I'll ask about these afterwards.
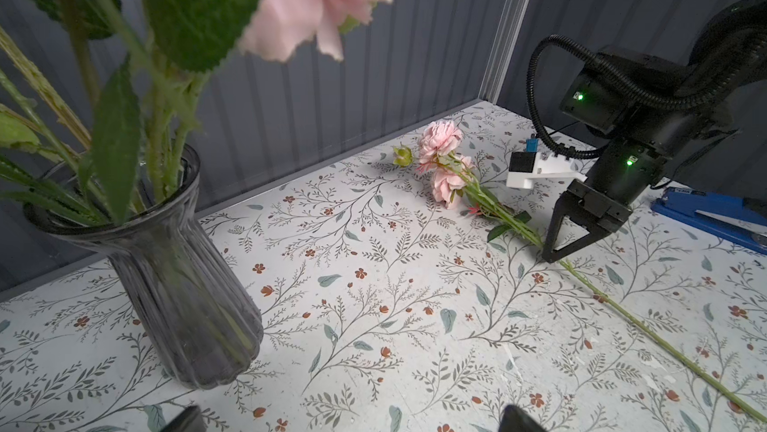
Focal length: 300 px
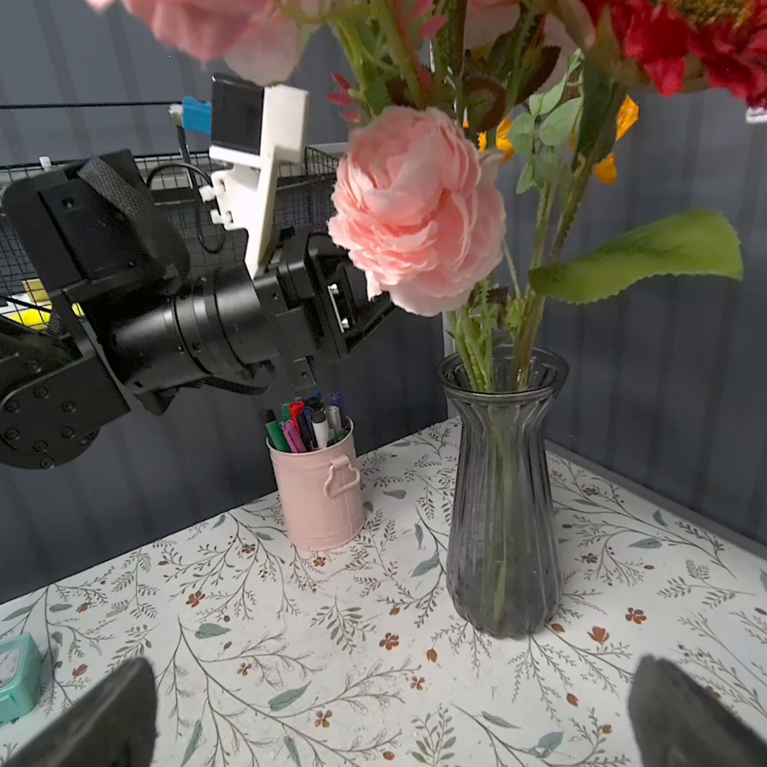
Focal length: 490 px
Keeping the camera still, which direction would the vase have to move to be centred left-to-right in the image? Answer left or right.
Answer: Left
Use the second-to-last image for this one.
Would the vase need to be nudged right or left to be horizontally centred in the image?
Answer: Right
